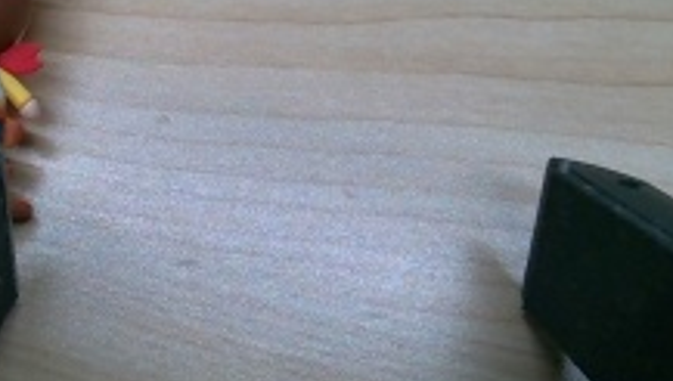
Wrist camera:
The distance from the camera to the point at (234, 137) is 113 mm.
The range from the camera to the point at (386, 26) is 129 mm.
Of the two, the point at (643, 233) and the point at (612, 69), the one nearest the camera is the point at (643, 233).
